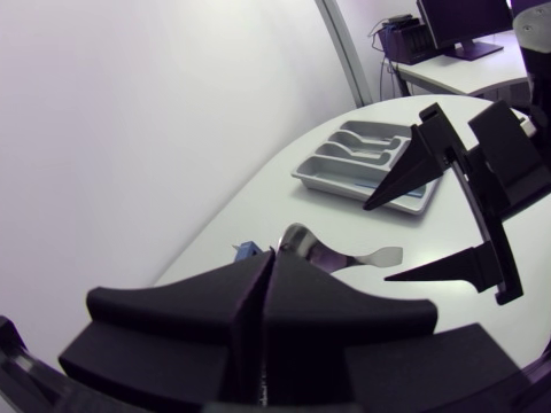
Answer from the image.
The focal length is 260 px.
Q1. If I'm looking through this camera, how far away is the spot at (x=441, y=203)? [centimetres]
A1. About 45 centimetres.

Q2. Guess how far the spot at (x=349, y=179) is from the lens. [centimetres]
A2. It's 64 centimetres away.

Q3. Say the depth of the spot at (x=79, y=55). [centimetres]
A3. It's 44 centimetres away.

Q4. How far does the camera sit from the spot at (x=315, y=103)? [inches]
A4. Somewhere near 43 inches.

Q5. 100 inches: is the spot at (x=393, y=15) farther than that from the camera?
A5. No.

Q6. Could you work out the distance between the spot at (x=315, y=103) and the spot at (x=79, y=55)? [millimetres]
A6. approx 943 millimetres

